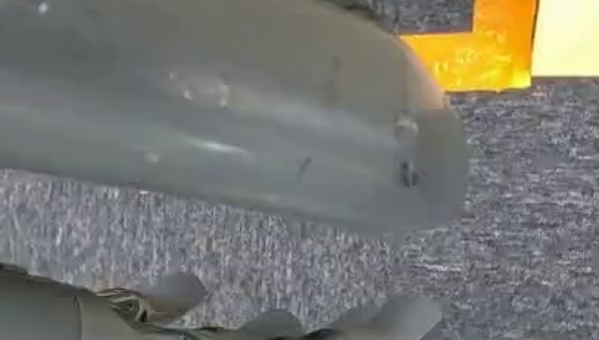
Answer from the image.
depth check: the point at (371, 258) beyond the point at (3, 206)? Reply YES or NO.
NO
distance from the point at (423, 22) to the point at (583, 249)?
around 28.2 centimeters
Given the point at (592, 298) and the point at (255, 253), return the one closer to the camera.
the point at (592, 298)
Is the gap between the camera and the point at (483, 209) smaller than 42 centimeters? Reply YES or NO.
NO
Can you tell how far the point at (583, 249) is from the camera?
around 62.7 centimeters
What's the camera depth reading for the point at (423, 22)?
around 68.9 centimeters
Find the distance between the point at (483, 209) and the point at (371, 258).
around 12.6 centimeters
